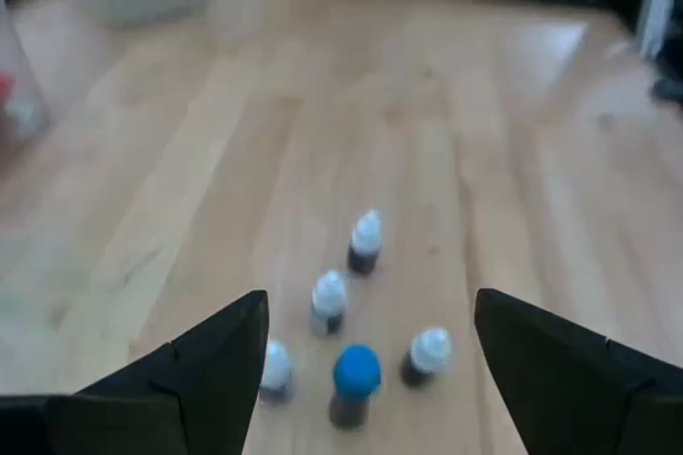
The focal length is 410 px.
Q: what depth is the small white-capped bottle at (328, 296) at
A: Looks like 21.2 cm.
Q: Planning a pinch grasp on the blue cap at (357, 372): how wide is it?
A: Probably around 1.8 cm.
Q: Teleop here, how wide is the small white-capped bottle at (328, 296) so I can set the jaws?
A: Approximately 1.8 cm.
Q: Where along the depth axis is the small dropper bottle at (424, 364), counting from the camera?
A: I'd estimate 19.9 cm.
